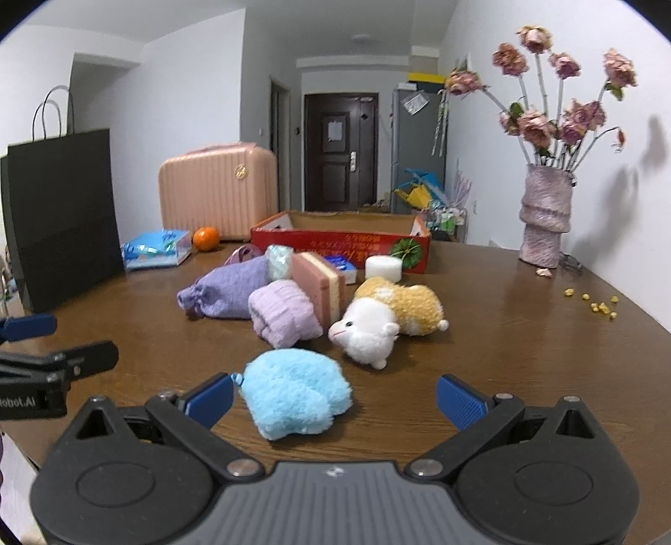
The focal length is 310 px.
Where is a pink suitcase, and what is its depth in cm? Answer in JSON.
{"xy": [224, 188], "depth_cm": 68.8}
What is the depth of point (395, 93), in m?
2.617
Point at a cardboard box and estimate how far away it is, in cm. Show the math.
Location: (355, 235)
Endpoints: (250, 231), (428, 245)
Apparent span = √((428 - 250)² + (245 - 231)²) = 179 px
Real span ≈ 32.6 cm
Depth = focal length × real span / apparent span = 310 × 32.6 / 179 = 56.5 cm
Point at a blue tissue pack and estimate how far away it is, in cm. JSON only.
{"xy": [166, 247], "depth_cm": 57.4}
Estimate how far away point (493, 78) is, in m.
1.266
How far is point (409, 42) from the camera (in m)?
2.915
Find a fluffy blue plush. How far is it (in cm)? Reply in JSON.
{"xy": [294, 390], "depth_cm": 22.2}
